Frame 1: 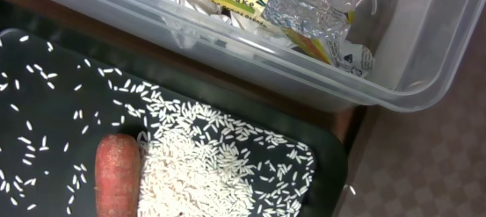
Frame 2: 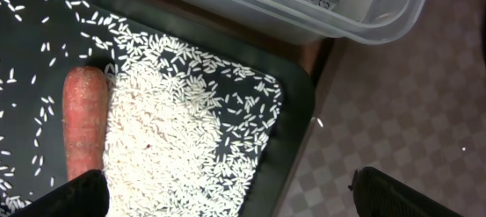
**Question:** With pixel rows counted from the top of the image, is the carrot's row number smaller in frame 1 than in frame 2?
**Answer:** no

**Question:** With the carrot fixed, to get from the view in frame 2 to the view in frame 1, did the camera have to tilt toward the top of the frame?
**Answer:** yes

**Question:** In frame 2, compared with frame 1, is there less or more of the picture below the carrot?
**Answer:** more

